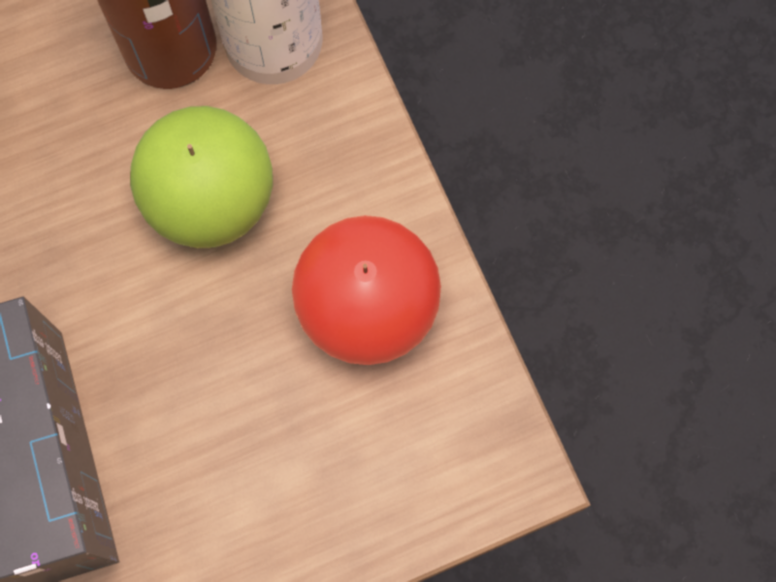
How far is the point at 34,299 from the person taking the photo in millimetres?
702

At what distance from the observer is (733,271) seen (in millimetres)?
1491

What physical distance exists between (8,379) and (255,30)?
0.21 meters

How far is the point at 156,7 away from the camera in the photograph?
2.097 feet

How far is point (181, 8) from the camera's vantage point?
0.66m

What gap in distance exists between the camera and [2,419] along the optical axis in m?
0.61

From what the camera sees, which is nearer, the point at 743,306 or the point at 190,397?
the point at 190,397

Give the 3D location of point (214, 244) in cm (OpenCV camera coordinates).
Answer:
(-9.0, -2.4, 67.8)

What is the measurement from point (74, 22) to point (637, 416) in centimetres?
88.7

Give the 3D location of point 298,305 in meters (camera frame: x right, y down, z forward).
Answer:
(-0.045, 0.007, 0.652)

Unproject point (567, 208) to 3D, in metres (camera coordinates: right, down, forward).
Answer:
(0.208, -0.096, 1.511)

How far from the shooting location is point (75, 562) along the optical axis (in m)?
0.61

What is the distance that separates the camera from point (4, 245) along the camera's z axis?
2.330ft

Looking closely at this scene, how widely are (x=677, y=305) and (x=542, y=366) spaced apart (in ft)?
0.56

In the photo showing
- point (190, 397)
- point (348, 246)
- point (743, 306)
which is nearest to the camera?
point (348, 246)

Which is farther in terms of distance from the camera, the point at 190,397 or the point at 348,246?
the point at 190,397

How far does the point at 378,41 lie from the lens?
61.65 inches

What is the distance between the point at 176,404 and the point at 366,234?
0.462ft

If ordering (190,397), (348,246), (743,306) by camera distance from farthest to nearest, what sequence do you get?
(743,306) → (190,397) → (348,246)

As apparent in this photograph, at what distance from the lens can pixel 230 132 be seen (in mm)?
660

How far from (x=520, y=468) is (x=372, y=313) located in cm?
12.1

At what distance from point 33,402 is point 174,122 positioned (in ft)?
0.52

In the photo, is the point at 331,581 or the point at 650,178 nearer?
the point at 331,581
